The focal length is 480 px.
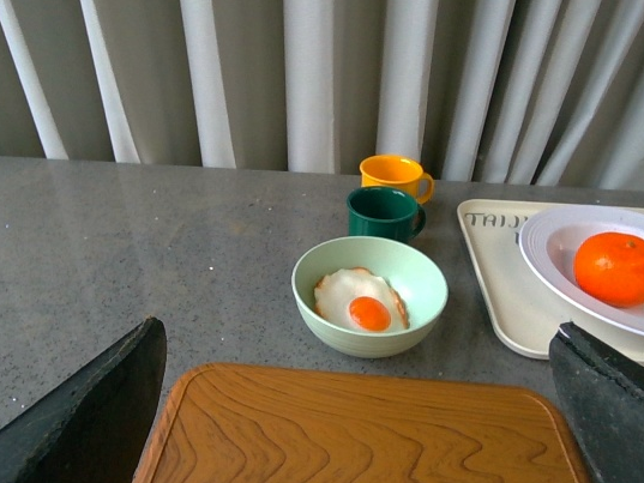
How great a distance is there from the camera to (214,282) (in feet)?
1.574

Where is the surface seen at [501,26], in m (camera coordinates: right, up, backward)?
(0.206, 0.246, -0.545)

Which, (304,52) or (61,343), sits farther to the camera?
(304,52)

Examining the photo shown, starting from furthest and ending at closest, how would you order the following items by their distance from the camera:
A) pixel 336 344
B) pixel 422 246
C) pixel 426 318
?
pixel 422 246
pixel 426 318
pixel 336 344

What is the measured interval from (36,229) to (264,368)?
366 mm

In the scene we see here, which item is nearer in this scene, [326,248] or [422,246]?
[326,248]

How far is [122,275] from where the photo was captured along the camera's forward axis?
0.487m

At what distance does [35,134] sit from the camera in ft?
2.405

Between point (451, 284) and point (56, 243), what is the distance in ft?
1.430

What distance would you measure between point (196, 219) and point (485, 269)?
1.110 feet

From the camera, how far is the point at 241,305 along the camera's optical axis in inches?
17.74

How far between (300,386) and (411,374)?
0.092 metres

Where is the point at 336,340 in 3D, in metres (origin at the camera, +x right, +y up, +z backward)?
(0.011, -0.075, -0.364)

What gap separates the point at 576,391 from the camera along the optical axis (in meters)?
0.091

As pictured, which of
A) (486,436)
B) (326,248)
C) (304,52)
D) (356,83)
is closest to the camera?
(486,436)

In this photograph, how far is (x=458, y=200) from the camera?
63.7 cm

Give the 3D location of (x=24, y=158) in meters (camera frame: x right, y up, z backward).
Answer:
(-0.464, 0.129, -0.728)

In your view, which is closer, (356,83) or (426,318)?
(426,318)

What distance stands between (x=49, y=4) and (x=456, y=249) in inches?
23.50

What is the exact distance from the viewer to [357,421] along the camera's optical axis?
0.335m

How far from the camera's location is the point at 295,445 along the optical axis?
1.040ft

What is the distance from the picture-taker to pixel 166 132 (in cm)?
70.8

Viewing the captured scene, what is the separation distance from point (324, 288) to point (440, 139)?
1.188 ft
